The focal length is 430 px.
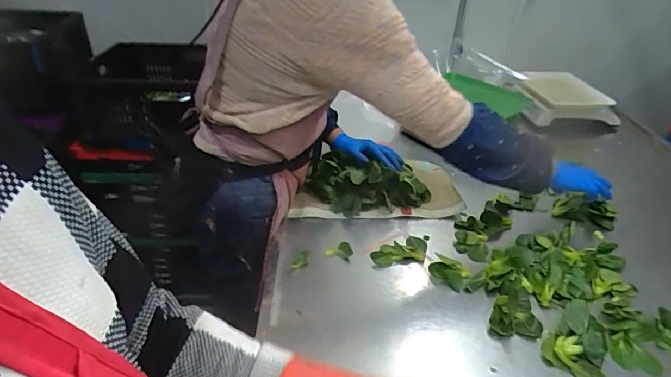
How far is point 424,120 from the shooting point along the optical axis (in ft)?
2.25

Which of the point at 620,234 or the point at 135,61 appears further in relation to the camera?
the point at 135,61

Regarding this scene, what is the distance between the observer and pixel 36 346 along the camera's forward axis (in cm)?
19.0

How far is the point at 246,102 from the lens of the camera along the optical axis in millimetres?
712

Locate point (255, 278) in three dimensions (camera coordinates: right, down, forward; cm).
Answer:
(-16.2, 18.4, 87.3)

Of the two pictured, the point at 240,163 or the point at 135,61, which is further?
the point at 135,61

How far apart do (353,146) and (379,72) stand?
0.33 m

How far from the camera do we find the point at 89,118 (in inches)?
49.29

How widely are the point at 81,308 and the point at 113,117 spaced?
1.15 meters

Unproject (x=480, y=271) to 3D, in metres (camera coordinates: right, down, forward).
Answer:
(0.267, 0.154, 0.794)

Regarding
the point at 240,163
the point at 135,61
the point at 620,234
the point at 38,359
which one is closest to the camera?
the point at 38,359

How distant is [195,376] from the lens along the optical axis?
0.37 metres

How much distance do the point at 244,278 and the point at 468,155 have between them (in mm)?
499

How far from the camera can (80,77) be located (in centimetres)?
127.8

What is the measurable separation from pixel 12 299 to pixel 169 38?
1171 mm

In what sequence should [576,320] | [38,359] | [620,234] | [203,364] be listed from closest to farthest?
[38,359] → [203,364] → [576,320] → [620,234]

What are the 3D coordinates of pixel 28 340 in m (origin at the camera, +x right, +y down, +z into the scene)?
(-0.134, 0.066, 0.187)

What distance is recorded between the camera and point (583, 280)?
0.79 metres

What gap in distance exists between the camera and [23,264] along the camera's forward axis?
19.8cm

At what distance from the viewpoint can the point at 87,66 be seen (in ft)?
4.37

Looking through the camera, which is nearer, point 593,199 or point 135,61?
point 593,199

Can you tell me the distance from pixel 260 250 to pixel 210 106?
0.956ft

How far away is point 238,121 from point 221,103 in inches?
2.01
